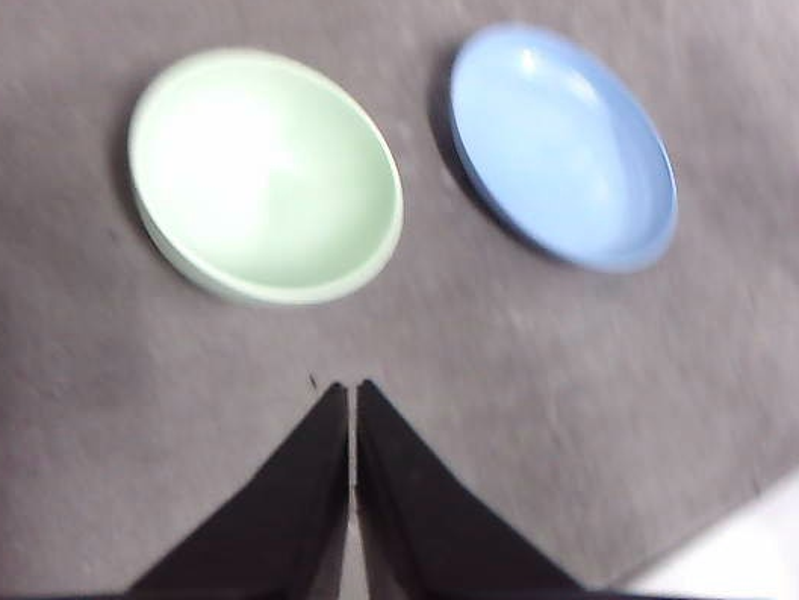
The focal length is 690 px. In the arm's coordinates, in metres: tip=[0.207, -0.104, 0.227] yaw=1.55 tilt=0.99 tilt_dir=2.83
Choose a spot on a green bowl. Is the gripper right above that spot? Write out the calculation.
Green bowl: pixel (270, 191)
Spot straight below the gripper: (154, 563)
Gap right in the picture ≈ 0.030 m
Gap up in the picture ≈ 0.184 m
Picture right, in the arm's axes = (cos(yaw), sin(yaw)) = (cos(1.55), sin(1.55)) = (0.021, 1.000)
Picture up, in the arm's axes = (-sin(yaw), cos(yaw)) = (-1.000, 0.021)
Move = gap right × picture right + gap up × picture up = 0.030 × (0.021, 1.000) + 0.184 × (-1.000, 0.021) = (-0.183, 0.034) m
New position = tip + move = (0.207, -0.104) + (-0.183, 0.034) = (0.024, -0.070) m
Length of the move = √((-0.183)² + 0.034²) = 0.186 m
Lined up (within 0.02 m)? 0.186 ≥ 0.02, so no
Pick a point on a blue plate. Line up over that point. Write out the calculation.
Blue plate: pixel (559, 146)
Spot straight below the gripper: (154, 563)
Gap right in the picture ≈ 0.253 m
Gap up in the picture ≈ 0.296 m
Picture right, in the arm's axes = (cos(yaw), sin(yaw)) = (cos(1.55), sin(1.55)) = (0.021, 1.000)
Picture up, in the arm's axes = (-sin(yaw), cos(yaw)) = (-1.000, 0.021)
Move = gap right × picture right + gap up × picture up = 0.253 × (0.021, 1.000) + 0.296 × (-1.000, 0.021) = (-0.291, 0.259) m
New position = tip + move = (0.207, -0.104) + (-0.291, 0.259) = (-0.084, 0.155) m
Length of the move = √((-0.291)² + 0.259²) = 0.390 m
Lined up before moving (within 0.02 m)? 0.390 ≥ 0.02, so no
